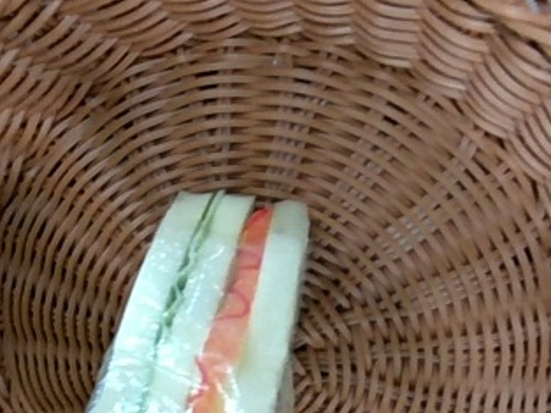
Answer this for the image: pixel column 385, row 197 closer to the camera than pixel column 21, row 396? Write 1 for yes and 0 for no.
1

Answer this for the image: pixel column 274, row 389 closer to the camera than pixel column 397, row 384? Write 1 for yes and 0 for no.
1

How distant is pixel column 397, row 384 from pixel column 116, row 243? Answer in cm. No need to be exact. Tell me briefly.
approx 12cm

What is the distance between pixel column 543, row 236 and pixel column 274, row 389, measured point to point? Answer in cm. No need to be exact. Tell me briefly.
~10cm

